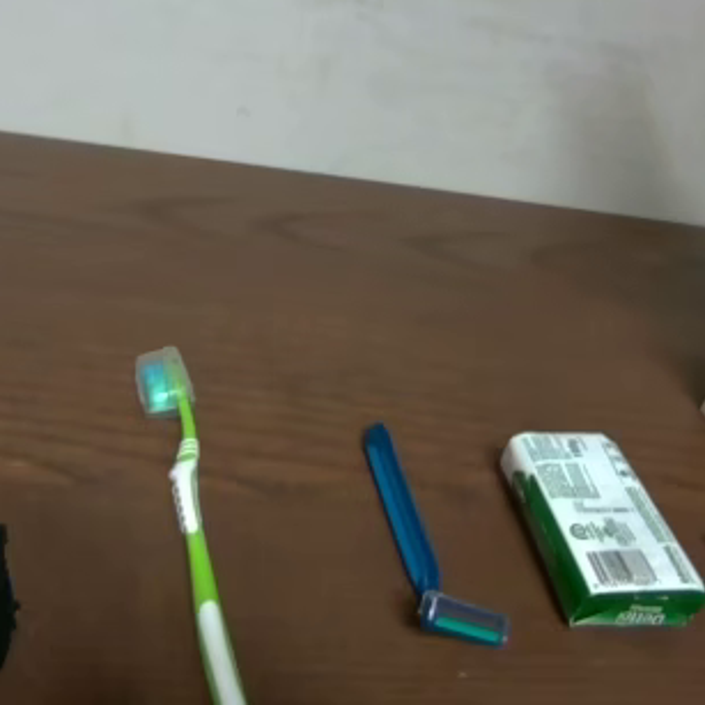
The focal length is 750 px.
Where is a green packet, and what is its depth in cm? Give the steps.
Location: (625, 579)
Edges: (563, 435), (644, 623)
Size in the image = sqrt((644 - 563)^2 + (623 - 435)^2) = 205 px
Real size: about 8.4 cm
Depth = focal length * real size / size in the image = 750 * 8.4 / 205 = 30.7 cm
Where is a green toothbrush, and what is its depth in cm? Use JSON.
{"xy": [166, 391], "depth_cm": 34.5}
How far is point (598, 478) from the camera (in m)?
0.328
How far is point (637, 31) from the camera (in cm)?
58.1
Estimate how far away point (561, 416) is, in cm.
40.7
